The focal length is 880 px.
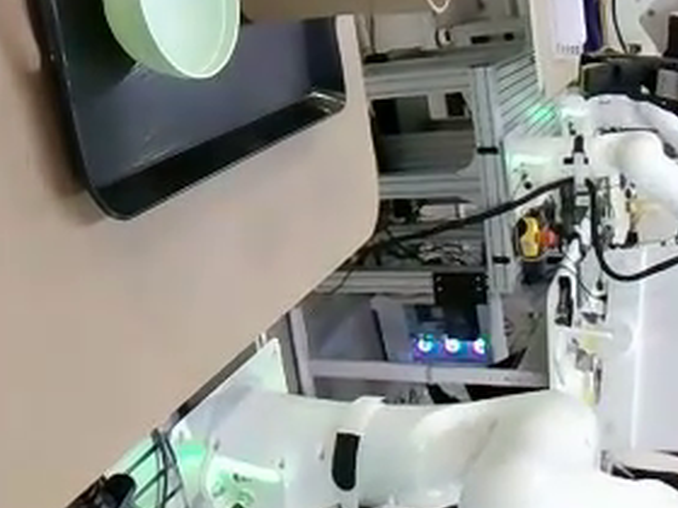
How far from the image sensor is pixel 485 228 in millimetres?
2380

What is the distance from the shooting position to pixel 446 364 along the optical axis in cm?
310.6

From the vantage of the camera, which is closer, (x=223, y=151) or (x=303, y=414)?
(x=223, y=151)

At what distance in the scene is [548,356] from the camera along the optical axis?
240.5cm

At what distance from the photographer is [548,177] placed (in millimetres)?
2405

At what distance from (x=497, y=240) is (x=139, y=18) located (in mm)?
1936

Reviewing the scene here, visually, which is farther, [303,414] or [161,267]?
[303,414]

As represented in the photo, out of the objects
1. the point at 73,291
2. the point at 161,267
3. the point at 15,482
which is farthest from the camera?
the point at 161,267

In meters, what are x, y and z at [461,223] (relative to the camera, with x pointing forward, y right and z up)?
(2.392, 0.334, 0.086)

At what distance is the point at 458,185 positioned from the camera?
240.7 centimetres

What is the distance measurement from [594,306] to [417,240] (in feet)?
1.848

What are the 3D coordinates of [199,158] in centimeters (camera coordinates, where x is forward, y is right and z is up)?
(63.7, -10.1, 7.1)

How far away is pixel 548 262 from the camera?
8.011 feet

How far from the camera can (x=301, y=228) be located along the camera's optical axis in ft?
2.676

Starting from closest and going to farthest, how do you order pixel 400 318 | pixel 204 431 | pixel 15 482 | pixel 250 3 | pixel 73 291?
1. pixel 15 482
2. pixel 73 291
3. pixel 250 3
4. pixel 204 431
5. pixel 400 318

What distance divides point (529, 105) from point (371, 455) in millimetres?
1827

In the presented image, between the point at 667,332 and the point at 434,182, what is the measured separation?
0.858 m

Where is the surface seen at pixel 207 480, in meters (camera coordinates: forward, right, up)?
(0.881, -0.136, -0.233)

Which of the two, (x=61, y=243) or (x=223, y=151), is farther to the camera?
(x=223, y=151)

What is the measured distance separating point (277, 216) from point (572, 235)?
74.02 inches

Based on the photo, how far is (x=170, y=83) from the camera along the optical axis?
62.5cm

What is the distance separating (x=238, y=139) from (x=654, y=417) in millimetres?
2186

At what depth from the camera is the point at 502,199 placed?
2357 millimetres
